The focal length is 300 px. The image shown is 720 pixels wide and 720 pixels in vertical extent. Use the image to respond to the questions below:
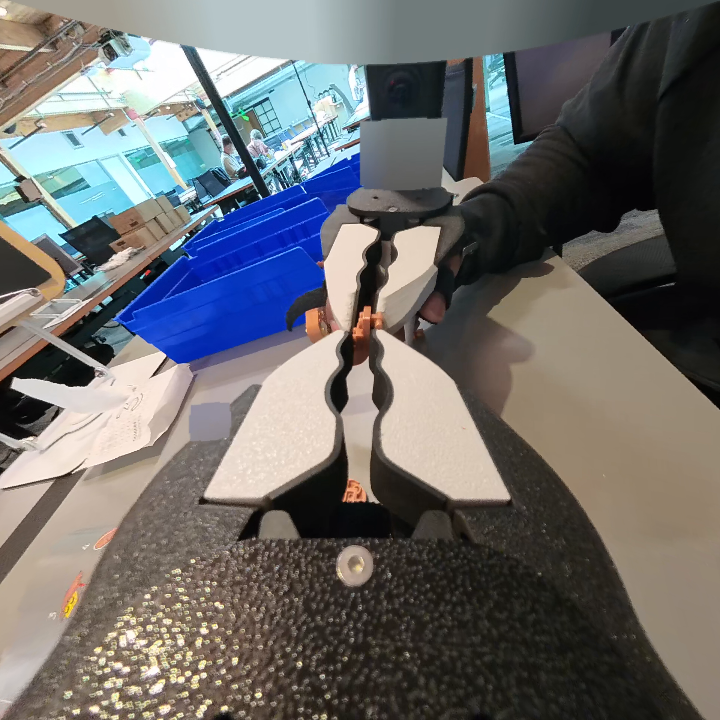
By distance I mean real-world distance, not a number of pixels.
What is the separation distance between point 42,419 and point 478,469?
8.700ft

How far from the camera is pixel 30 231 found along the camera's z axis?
16.377ft

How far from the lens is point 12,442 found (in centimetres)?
39.6

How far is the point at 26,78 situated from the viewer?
437.3 centimetres

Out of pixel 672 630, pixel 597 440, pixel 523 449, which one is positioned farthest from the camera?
pixel 597 440

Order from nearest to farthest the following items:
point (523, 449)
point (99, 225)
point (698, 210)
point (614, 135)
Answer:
1. point (523, 449)
2. point (698, 210)
3. point (614, 135)
4. point (99, 225)

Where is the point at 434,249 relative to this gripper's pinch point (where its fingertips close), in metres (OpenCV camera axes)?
(0.043, -0.053, 0.030)

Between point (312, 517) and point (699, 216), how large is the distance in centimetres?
31.2

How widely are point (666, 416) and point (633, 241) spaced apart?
5.855 feet

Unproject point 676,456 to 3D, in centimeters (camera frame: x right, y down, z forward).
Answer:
(17.1, 5.2, 16.3)

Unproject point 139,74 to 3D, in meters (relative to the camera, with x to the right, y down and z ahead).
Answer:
(-3.623, -4.695, 4.960)

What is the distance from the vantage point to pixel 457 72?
2.662 feet

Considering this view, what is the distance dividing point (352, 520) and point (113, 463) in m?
0.317

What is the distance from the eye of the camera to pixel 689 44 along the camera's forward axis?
19.4 cm

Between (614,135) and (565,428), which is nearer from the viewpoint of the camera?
(565,428)

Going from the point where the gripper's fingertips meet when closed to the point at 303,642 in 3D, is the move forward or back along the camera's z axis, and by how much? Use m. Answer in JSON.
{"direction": "back", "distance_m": 0.102}

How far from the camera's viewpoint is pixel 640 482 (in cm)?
16.1

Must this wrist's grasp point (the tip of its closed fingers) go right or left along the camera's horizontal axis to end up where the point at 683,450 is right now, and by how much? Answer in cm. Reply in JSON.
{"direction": "right", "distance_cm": 17.6}

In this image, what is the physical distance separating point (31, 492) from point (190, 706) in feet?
1.667

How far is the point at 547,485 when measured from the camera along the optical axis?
66 millimetres

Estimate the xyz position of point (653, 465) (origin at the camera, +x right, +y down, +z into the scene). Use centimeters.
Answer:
(16.0, 5.7, 16.4)

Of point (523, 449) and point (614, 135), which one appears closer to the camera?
point (523, 449)

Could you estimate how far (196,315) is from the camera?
0.398 metres

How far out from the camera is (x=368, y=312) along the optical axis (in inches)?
5.51

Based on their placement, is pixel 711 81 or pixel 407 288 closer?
pixel 407 288

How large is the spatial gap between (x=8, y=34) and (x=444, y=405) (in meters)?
7.104

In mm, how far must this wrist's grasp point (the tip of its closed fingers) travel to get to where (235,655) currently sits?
115
